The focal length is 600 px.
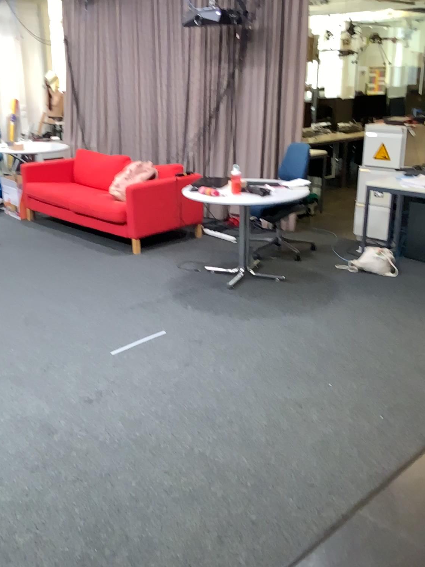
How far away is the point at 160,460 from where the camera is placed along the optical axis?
2.61 meters

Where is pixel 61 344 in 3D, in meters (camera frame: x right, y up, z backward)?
(-0.93, -0.38, -3.72)

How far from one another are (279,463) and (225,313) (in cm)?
170

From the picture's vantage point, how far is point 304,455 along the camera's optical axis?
2.66 m

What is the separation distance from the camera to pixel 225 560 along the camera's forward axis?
209 cm

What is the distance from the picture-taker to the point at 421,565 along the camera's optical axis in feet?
6.80

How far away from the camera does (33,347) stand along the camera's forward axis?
368 centimetres

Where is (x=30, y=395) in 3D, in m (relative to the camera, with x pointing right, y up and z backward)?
(-0.95, -0.58, -3.13)

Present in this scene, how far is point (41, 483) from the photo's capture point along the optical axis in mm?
2464

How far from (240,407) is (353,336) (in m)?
1.16

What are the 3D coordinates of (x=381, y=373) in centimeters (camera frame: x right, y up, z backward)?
(94, -50, -339)

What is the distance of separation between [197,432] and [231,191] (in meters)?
2.27

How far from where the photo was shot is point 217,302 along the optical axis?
14.4ft

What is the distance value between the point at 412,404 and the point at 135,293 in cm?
225

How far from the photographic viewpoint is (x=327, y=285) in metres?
4.78

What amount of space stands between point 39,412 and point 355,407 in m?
1.57

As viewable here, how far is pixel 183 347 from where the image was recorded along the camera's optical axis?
3685mm
